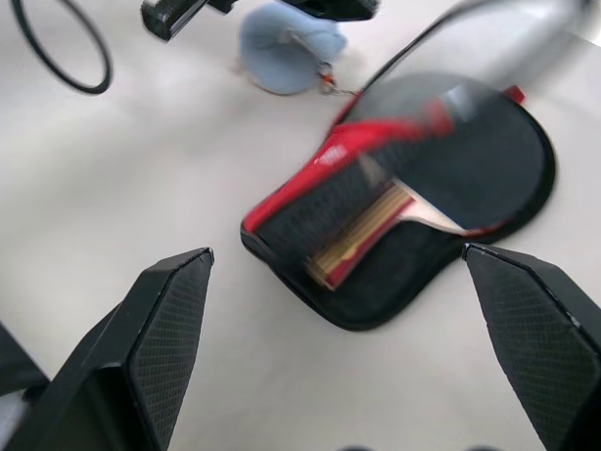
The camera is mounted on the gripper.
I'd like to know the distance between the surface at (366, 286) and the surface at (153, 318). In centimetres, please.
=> Approx. 20.2 cm.
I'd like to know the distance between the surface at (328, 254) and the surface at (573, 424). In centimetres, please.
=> Approx. 18.5 cm.
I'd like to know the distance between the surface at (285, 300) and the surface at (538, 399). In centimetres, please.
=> Approx. 19.6 cm.
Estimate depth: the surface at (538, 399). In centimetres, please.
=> Approx. 7.4 cm.
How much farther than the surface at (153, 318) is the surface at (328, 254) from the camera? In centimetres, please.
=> Approx. 18.0 cm.
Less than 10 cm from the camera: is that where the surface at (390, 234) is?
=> No.
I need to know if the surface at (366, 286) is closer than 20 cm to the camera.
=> No.
